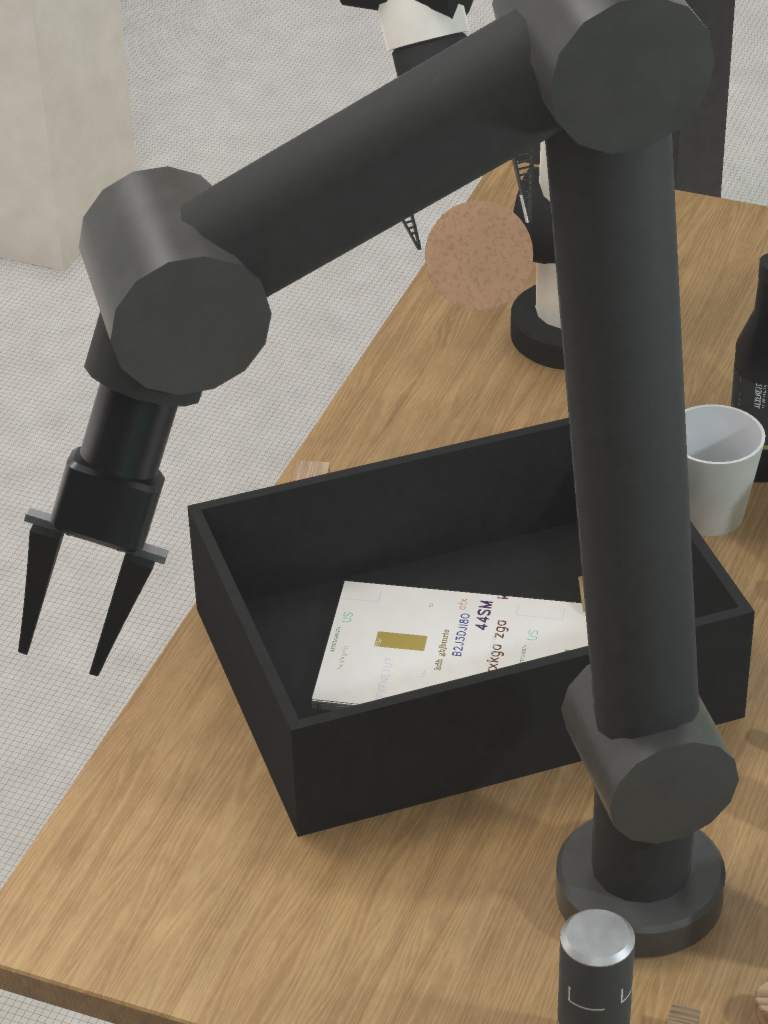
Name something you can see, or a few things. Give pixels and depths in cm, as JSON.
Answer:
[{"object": "cup", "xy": [721, 465], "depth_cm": 224.8}]

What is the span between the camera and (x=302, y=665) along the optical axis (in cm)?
218.7

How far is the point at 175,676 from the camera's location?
2184 mm

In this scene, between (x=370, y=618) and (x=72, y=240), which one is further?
(x=72, y=240)

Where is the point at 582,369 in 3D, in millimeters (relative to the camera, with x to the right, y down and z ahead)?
(128, -92, 1605)

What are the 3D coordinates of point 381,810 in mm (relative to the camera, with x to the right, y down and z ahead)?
(-2, 244, 2046)

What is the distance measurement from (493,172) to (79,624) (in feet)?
3.506

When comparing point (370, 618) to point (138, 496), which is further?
point (370, 618)

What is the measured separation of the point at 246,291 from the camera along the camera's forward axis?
1524 mm

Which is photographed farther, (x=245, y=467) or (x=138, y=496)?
(x=245, y=467)

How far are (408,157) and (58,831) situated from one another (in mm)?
784

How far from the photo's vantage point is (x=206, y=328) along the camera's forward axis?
1533 millimetres

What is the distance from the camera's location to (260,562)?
223.2 cm

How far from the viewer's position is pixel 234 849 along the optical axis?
2.022 m

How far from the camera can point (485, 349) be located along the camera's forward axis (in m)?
2.557

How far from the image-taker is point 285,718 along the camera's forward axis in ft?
6.453

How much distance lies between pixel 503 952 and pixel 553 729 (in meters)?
0.210

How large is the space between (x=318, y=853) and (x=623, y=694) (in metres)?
0.353
